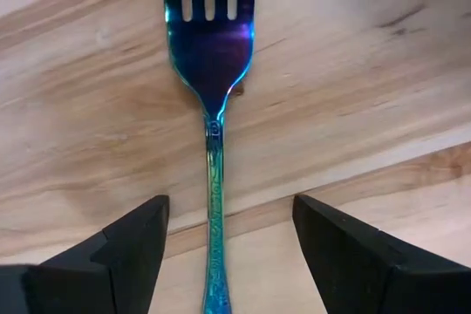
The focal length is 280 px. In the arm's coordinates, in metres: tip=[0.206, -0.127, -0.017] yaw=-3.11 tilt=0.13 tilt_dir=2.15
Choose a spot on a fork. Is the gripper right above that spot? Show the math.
Fork: pixel (211, 44)
Spot straight below the gripper: (234, 208)
Error right in the picture ≈ -0.009 m
Error up in the picture ≈ 0.060 m
Picture right, in the arm's axes = (cos(yaw), sin(yaw)) = (cos(-3.11), sin(-3.11)) = (-1.000, -0.032)
Picture up, in the arm's axes = (-sin(yaw), cos(yaw)) = (0.032, -1.000)
Move = error right × picture right + error up × picture up = -0.009 × (-1.000, -0.032) + 0.060 × (0.032, -1.000) = (0.011, -0.060) m
Goal = tip + move = (0.206, -0.127) + (0.011, -0.060) = (0.217, -0.187) m
Length of the move = √(0.011² + (-0.060)²) = 0.061 m
Lined up (within 0.02 m)? 0.061 ≥ 0.02, so no
